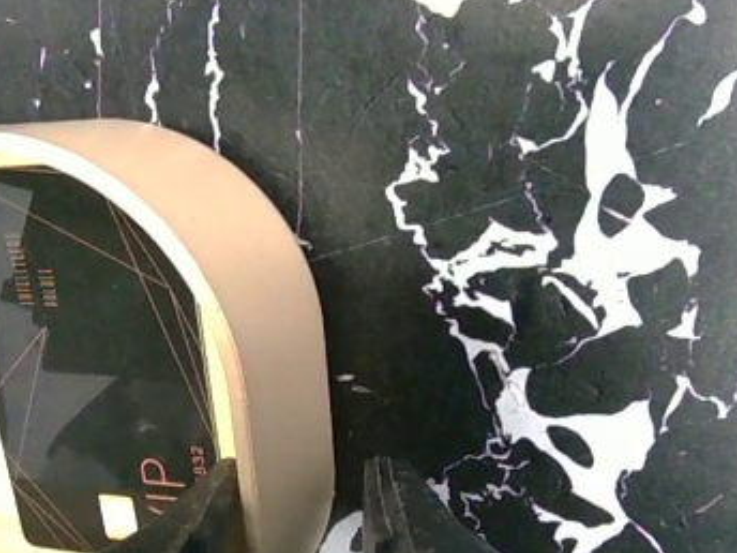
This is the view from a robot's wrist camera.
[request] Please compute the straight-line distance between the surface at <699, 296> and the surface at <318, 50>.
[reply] 7.4 cm
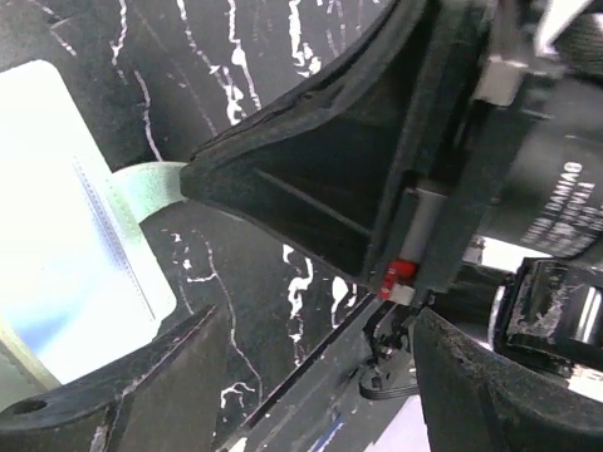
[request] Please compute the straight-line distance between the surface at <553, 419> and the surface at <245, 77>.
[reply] 19.5 cm
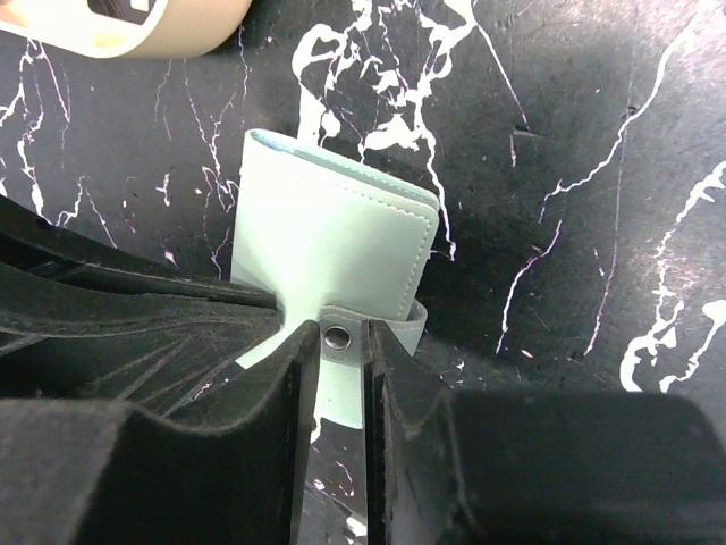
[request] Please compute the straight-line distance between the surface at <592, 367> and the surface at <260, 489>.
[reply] 12.9 cm
